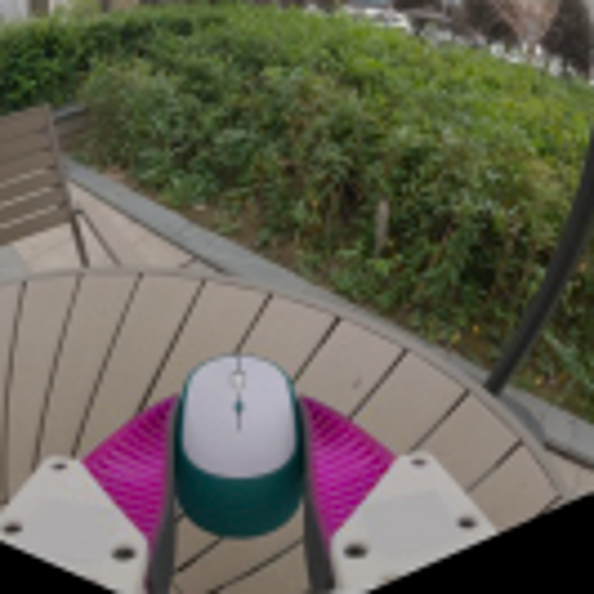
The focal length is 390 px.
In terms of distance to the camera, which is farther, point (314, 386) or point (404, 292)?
point (404, 292)

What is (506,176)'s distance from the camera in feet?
3.63

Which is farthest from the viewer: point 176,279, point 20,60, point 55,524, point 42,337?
point 20,60

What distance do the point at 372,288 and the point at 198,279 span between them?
1.17 metres

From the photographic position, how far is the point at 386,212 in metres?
1.45

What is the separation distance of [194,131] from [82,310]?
6.120 feet

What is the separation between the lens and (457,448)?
0.27m

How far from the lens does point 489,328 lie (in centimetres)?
135.1

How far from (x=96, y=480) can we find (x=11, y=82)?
10.534ft

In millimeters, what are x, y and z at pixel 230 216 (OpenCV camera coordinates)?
(-325, -393, 1871)

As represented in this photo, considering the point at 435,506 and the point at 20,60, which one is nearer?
the point at 435,506

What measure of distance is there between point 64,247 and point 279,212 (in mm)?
1031

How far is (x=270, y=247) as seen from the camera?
5.584 ft

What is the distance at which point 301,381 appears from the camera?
0.31m

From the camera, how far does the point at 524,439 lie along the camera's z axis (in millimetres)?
269

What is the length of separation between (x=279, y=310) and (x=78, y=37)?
326.0 cm

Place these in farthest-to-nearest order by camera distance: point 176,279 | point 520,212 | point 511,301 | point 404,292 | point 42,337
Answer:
1. point 404,292
2. point 511,301
3. point 520,212
4. point 176,279
5. point 42,337

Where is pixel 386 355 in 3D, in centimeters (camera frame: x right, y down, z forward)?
(7.9, 5.2, 33.7)

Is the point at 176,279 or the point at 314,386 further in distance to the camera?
the point at 176,279

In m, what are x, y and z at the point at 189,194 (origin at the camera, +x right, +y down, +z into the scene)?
(-0.549, -0.528, 1.917)

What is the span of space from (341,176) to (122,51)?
2.49 meters

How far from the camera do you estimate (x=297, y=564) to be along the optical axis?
0.20 meters

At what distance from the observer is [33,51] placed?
6.549 ft
